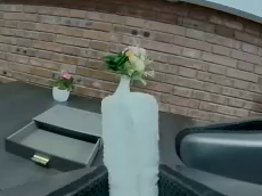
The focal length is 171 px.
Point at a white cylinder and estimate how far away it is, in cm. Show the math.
Pixel: (131, 168)
Edges: (105, 165), (159, 164)
Apparent span = sqrt((159 - 105)**2 + (165 - 164)**2) = 54 px
Actual span ~ 3.3 cm
Depth = focal length * actual span / apparent span = 171 * 3.3 / 54 = 10.4 cm
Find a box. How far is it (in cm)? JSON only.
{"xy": [53, 139], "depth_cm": 51.0}
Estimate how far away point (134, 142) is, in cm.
9.8
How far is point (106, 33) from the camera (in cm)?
101.0
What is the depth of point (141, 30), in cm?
98.7
